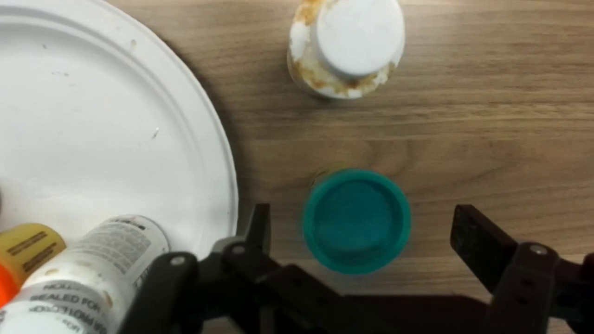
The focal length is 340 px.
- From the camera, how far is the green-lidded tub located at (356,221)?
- 16.3 centimeters
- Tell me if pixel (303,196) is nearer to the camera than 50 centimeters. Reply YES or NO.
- YES
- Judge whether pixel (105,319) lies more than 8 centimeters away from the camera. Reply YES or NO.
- YES
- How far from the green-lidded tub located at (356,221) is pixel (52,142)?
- 17.8 centimeters
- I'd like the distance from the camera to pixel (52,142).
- 19.7 centimeters
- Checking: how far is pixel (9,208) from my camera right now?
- 20.4 centimeters
